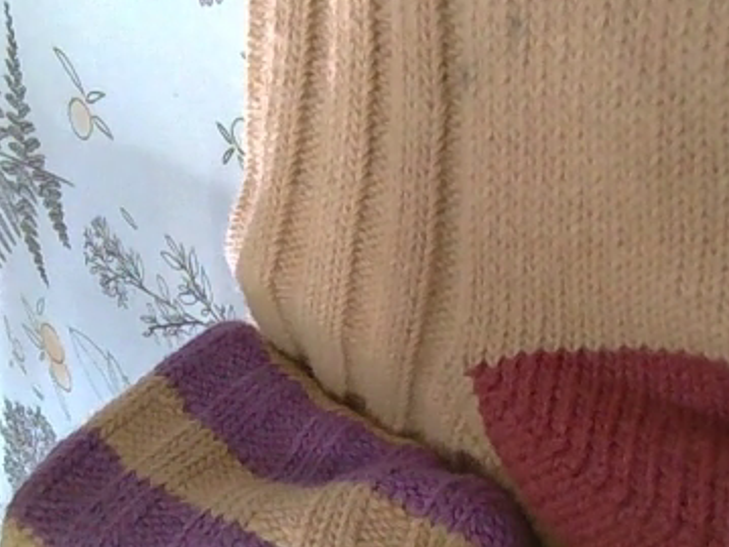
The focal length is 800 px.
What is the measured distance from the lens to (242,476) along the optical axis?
10.0 centimetres

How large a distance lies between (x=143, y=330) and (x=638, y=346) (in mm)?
116

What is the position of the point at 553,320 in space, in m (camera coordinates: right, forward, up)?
(0.020, 0.081, -0.005)

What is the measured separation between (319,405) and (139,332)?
74 millimetres

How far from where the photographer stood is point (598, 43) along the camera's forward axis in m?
0.071

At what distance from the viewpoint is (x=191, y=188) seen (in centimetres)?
13.9

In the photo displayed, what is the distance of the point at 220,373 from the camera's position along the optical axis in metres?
0.111

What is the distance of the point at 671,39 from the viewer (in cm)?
6.6

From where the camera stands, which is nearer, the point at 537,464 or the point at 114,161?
the point at 537,464

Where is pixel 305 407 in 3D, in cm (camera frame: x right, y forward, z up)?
(-0.8, 10.6, -1.8)

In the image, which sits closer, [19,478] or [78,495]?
[78,495]

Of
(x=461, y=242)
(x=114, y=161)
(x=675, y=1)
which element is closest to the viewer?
(x=675, y=1)

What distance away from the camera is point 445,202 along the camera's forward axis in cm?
8.7

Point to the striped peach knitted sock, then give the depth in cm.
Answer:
[634,137], 7.0 cm

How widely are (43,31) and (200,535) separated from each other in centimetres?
11.0

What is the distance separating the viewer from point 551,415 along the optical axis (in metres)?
0.079

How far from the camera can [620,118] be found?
2.79 inches

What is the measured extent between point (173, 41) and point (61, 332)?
9.3 cm
